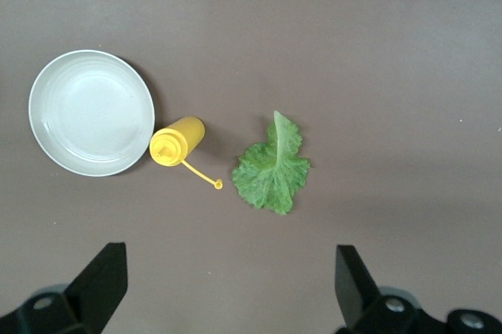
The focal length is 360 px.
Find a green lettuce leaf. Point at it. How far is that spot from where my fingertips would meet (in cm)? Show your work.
Where the fingertips would meet: at (234, 253), depth ≈ 16.4 cm
Green lettuce leaf: at (270, 172), depth ≈ 56.2 cm
Ahead = object depth - fingertip depth = 56.2 - 16.4 = 39.8 cm
Right of the fingertips ≈ 3.1 cm
Down from the fingertips ≈ 1.8 cm
Distance = √(ahead² + right² + down²) = √(39.8² + 3.1² + 1.8²) = 40.0 cm
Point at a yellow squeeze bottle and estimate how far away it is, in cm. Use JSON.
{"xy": [174, 142], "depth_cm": 42.5}
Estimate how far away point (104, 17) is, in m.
0.553
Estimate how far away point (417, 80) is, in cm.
55.4
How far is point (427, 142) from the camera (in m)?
0.568
